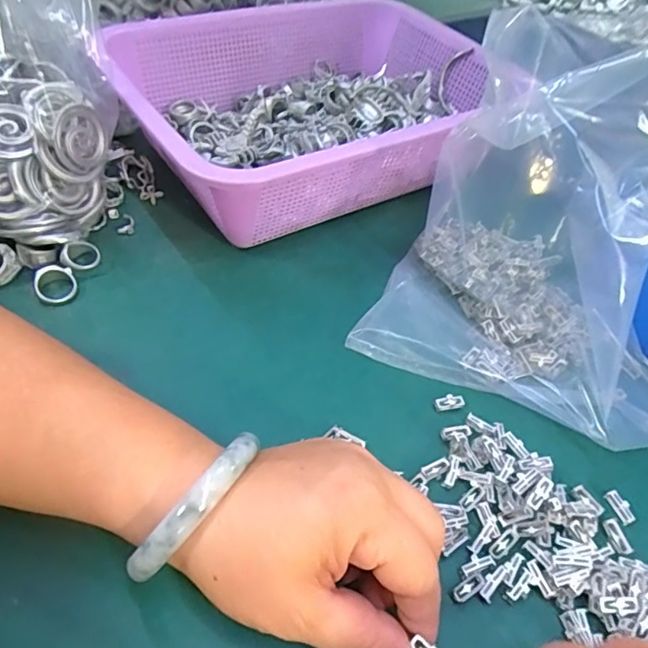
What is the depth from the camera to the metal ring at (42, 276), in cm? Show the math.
Edge pixels: (33, 284), (77, 284)
Physical size parallel to the image plane: about 2.7 cm
Apparent size = 77 - 33 = 44 px
Focal length: about 520 px
Depth = focal length * physical size / apparent size = 520 * 2.7 / 44 = 31.9 cm
